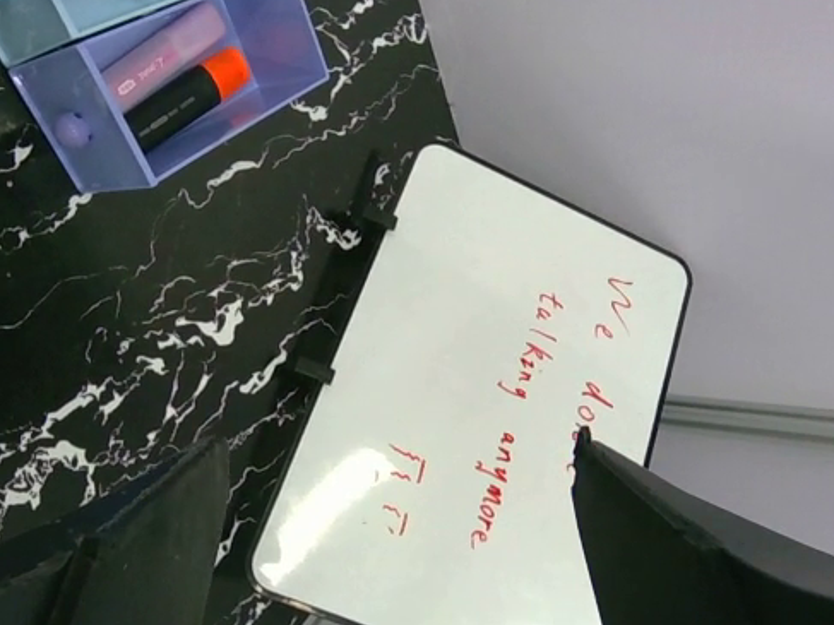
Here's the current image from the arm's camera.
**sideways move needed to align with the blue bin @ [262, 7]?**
3.6 inches to the left, more or less.

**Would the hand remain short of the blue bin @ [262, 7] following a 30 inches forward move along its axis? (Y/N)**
N

